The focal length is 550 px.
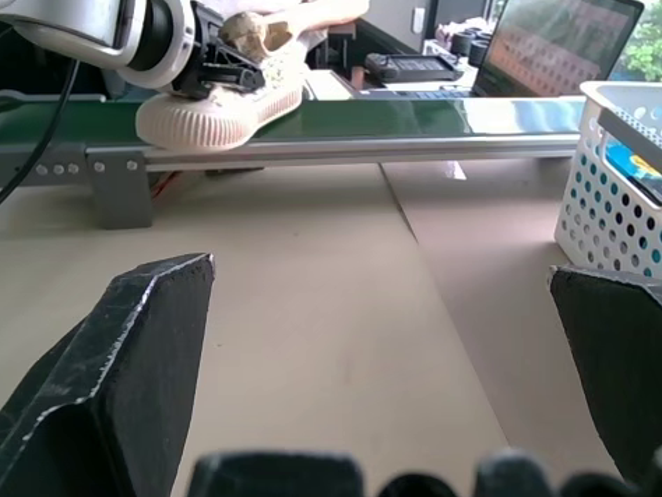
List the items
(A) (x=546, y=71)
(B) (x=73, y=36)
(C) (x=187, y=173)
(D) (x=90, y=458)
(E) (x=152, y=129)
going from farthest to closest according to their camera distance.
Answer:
(A) (x=546, y=71) > (C) (x=187, y=173) > (E) (x=152, y=129) > (B) (x=73, y=36) > (D) (x=90, y=458)

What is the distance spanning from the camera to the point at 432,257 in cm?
43.2

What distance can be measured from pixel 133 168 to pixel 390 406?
265mm

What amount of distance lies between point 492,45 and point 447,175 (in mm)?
637

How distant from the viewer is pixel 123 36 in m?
0.311

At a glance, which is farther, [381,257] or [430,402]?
[381,257]

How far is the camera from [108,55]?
31.0 centimetres

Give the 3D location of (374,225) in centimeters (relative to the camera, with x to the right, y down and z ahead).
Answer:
(3.8, -2.0, 46.5)

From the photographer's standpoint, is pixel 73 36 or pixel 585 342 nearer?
pixel 585 342

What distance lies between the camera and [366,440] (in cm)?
28.6

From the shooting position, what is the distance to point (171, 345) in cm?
7.7

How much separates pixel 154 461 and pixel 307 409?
24.0 centimetres

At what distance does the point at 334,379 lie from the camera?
0.320 metres

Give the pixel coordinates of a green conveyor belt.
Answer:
(366, 124)

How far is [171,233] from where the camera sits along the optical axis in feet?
1.439

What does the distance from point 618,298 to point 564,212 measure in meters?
0.395

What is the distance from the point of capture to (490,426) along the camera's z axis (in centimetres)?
29.5

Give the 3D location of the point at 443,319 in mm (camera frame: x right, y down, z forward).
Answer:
(76, 47, 370)
